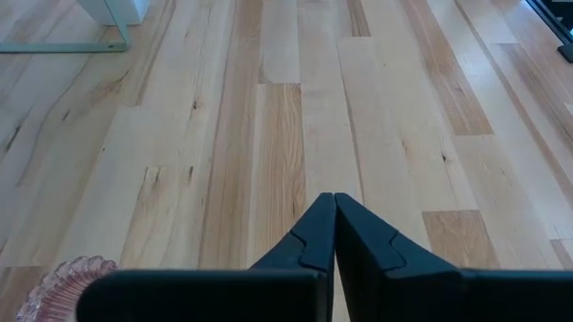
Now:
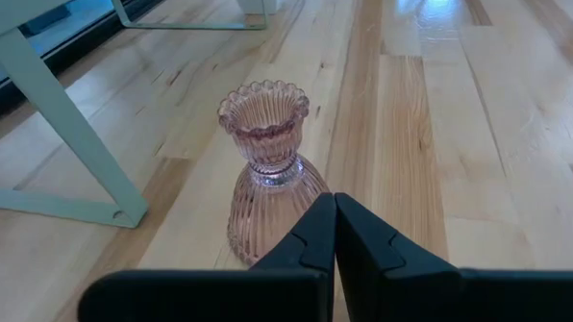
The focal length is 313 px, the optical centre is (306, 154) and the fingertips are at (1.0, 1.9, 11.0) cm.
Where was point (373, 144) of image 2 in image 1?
[247, 216]
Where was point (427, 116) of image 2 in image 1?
[301, 168]
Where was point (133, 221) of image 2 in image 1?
out of view
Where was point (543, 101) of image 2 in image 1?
[407, 137]
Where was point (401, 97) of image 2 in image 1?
[277, 143]
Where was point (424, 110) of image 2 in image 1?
[299, 159]
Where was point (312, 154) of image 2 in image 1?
[184, 239]
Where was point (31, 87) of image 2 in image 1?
out of view
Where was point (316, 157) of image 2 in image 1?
[188, 242]
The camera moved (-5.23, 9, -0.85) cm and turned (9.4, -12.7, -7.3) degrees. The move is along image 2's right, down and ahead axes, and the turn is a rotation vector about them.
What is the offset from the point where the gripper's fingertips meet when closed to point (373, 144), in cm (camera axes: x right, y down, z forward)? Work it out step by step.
Match in image 1: (247, 216)
Lens distortion: small
With the camera's turn undone = (247, 216) rotated by (-9.4, 12.7, 7.3) degrees = (305, 266)
Disparity in y = 266 - 144 = 122 px
Pixels from centre = 266 - 154 = 112 px
Depth = (focal length * move down - pixels from centre * move ahead) / disparity = (313 * 9 - 112 * (-0.85)) / 122 = (2817 - (-95.2)) / 122 = 2912.2 / 122 = 23.9 cm
Right of the camera = (x - centre x) * depth / focal length = (373 - 306) * 23.9 / 313 = 5.1 cm
Down from the camera = (y - centre y) * depth / focal length = (144 - 154) * 23.9 / 313 = -0.8 cm
Offset = (right, down, depth) - fingertips = (5.1, -0.8, 23.9) - (1.0, 1.9, 11.0) = (4.1, -2.7, 12.9) cm
Between the fingers? no
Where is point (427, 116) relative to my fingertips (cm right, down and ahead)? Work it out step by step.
Match in image 1: (301, 168)
Lens distortion: small
With the camera's turn undone = (301, 168) rotated by (-9.4, 12.7, 7.3) degrees = (367, 225)
Disparity in y = 225 - 116 = 109 px
Pixels from centre = 225 - 154 = 71 px
Depth = (focal length * move down - pixels from centre * move ahead) / disparity = (313 * 9 - 71 * (-0.85)) / 109 = (2817 - (-60.35)) / 109 = 2877.35 / 109 = 26.4 cm
Right of the camera = (x - centre x) * depth / focal length = (427 - 306) * 26.4 / 313 = 10.2 cm
Down from the camera = (y - centre y) * depth / focal length = (116 - 154) * 26.4 / 313 = -3.2 cm
Offset = (right, down, depth) - fingertips = (10.2, -3.2, 26.4) - (1.0, 1.9, 11.0) = (9.2, -5.1, 15.4) cm
Between the fingers? no
